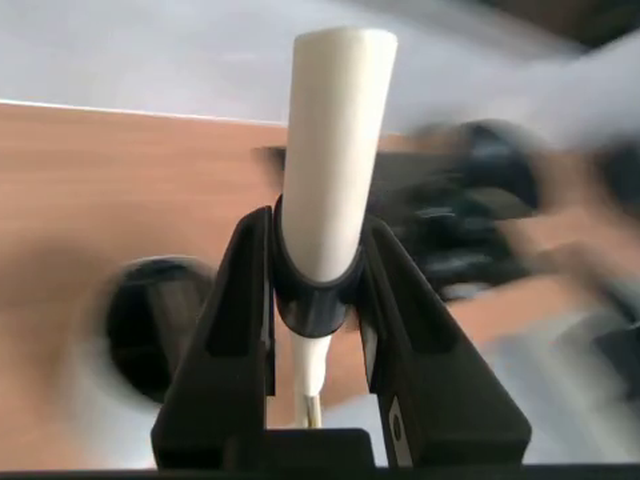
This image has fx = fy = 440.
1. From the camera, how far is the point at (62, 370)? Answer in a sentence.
In this image, the depth of the point at (62, 370) is roughly 0.464 m.
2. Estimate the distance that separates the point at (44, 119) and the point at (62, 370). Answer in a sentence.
The distance separating the point at (44, 119) and the point at (62, 370) is roughly 0.395 m.
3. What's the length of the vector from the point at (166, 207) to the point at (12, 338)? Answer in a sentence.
Taking depth into account, the point at (166, 207) and the point at (12, 338) are 0.285 m apart.
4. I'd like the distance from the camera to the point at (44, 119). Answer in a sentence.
The camera's distance to the point at (44, 119) comes out to 0.636 m.
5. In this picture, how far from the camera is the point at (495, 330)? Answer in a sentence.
The estimated depth of the point at (495, 330) from the camera is 0.981 m.
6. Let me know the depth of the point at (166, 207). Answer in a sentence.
The estimated depth of the point at (166, 207) from the camera is 0.668 m.
